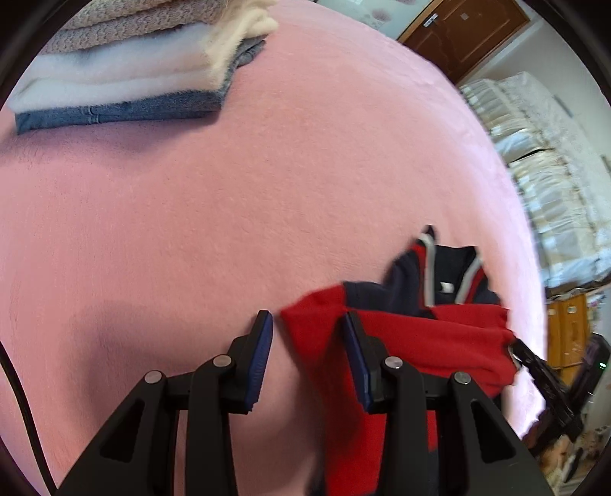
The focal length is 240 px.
Find the depth of pixel (264, 299). No need to be exact. Spell it out.
=> Five inches
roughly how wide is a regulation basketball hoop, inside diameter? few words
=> About 46 cm (18 inches)
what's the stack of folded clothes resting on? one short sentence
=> The folded clothes are on the pink surface.
Range to the jacket at (313, 328)? No need to be exact. Spell it out.
=> Five inches
which one closer to camera, pixel (263, 389) or pixel (225, 217)?
=> Pixel (263, 389)
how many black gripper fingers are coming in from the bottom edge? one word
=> Two
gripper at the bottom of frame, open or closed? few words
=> It's open
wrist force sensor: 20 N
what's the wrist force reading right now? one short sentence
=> The wrist force sensor reads 20 N.
